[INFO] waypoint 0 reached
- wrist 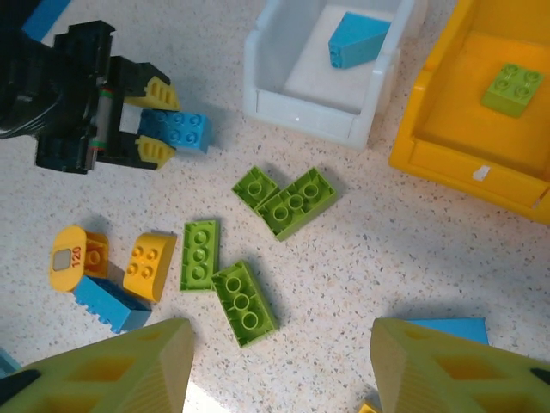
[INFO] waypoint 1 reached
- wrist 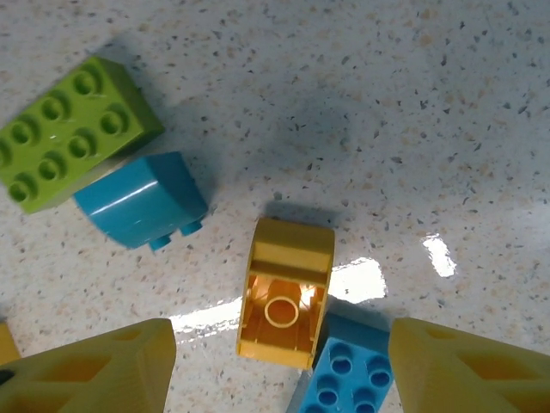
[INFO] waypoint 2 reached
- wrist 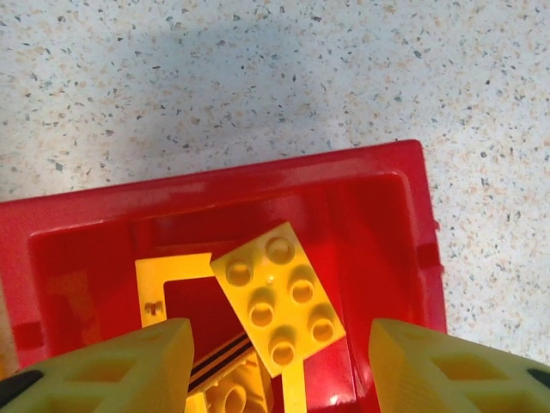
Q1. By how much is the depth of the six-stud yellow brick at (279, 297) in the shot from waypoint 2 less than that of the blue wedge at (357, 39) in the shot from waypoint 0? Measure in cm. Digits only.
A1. 19

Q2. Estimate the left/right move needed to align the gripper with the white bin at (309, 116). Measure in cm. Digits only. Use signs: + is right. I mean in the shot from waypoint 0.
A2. 3

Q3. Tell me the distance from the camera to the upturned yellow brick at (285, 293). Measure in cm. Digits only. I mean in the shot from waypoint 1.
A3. 13

